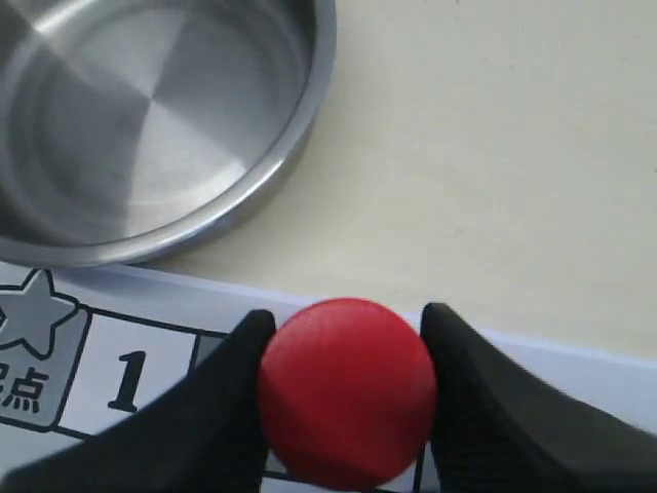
(1) Along the viewing direction, how far away is the spot at [15, 272]? Use a full sentence.
Solution: From where the picture was taken, the spot at [15, 272] is about 20.9 cm away.
(2) Which is closer to where the photo was taken from, the spot at [187, 150] or the spot at [598, 346]? Use a full sentence.
Solution: For the spot at [187, 150] versus the spot at [598, 346], closer to the camera is the spot at [598, 346].
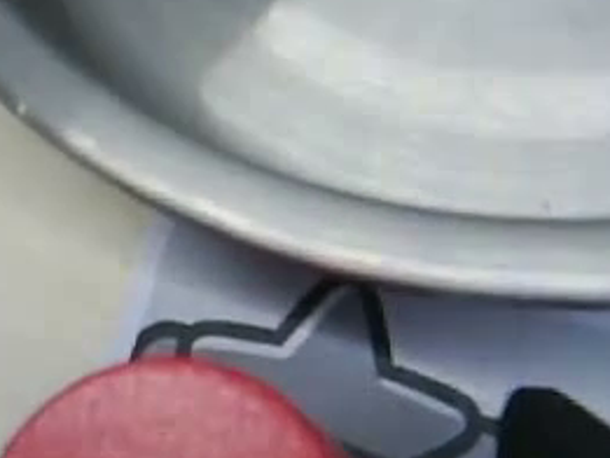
(3) Along the viewing direction, how far away is the spot at [36, 195]? Use a full sentence.
Solution: From where the picture was taken, the spot at [36, 195] is about 16.1 cm away.
(4) Which is closer to where the photo was taken from, the spot at [372, 311] or the spot at [520, 258]? Use a full sentence.
Solution: For the spot at [372, 311] versus the spot at [520, 258], closer to the camera is the spot at [520, 258].
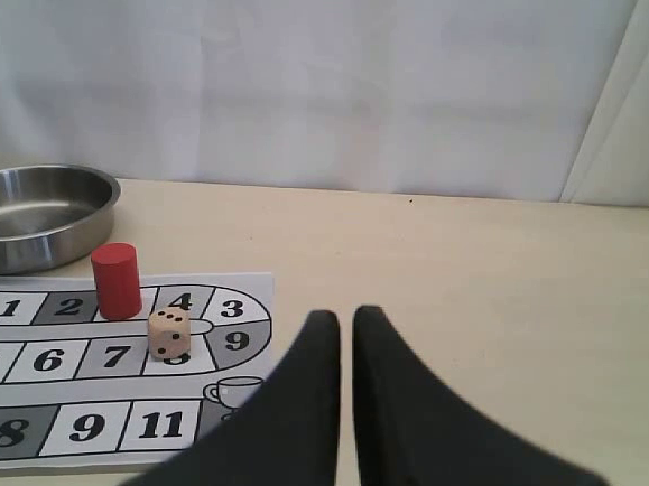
(5) Along the viewing direction, how far away is the spot at [11, 211]? Use a full sentence.
Solution: From where the picture was taken, the spot at [11, 211] is about 60.6 cm away.
(6) Which is closer to where the photo was taken from, the spot at [248, 348] or the spot at [402, 254]? Use a full sentence.
Solution: For the spot at [248, 348] versus the spot at [402, 254], closer to the camera is the spot at [248, 348].
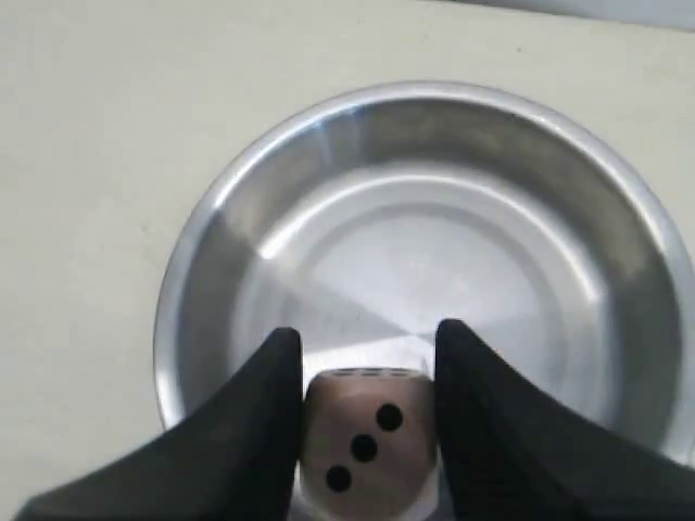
(7) Along the viewing direction, how far away is the spot at [298, 134]? Use a full sentence.
Solution: From where the picture was taken, the spot at [298, 134] is about 20.9 cm away.
(8) Which is closer to where the photo was taken from, the spot at [206, 370] or the spot at [367, 492]? Use a full sentence.
Solution: For the spot at [206, 370] versus the spot at [367, 492], closer to the camera is the spot at [367, 492].
